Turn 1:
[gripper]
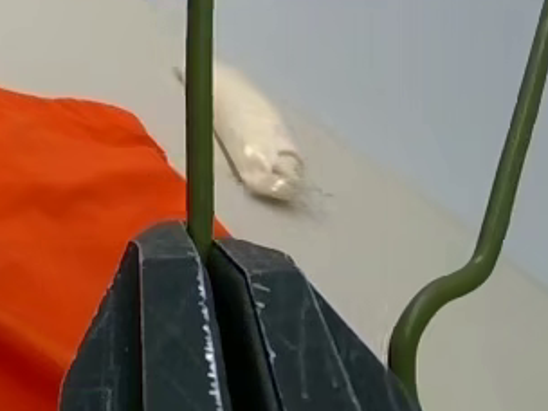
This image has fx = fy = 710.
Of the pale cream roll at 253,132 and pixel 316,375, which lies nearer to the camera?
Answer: The nearer one is pixel 316,375.
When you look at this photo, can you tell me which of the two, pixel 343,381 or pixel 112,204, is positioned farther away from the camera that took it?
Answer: It's pixel 112,204.
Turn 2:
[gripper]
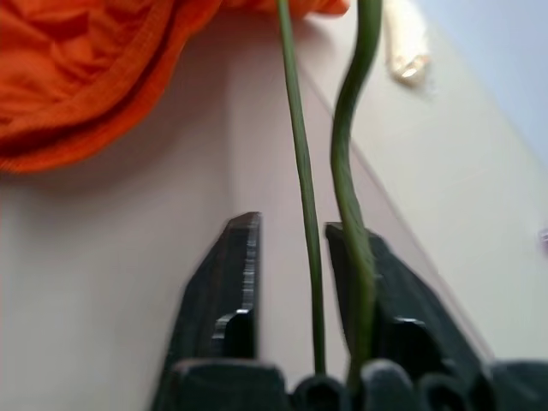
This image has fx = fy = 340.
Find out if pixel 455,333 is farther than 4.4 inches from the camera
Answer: No.
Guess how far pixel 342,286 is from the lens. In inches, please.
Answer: 2.9 inches, roughly.
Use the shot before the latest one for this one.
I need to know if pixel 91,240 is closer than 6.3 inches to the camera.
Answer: No.
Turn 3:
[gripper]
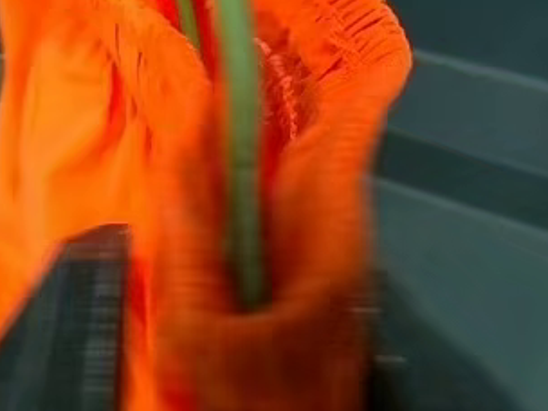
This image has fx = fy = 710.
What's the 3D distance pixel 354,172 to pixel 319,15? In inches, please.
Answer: That's roughly 1.0 inches.
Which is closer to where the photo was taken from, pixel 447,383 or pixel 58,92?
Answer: Pixel 447,383 is closer to the camera.
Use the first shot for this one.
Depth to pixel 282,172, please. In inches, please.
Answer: Close to 20.8 inches.
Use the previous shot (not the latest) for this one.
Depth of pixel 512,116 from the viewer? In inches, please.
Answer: Estimated at 21.7 inches.
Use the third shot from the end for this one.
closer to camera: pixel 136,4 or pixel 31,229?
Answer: Pixel 31,229 is closest.
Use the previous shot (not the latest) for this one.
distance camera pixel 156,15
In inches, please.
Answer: It's roughly 6.2 inches from the lens.
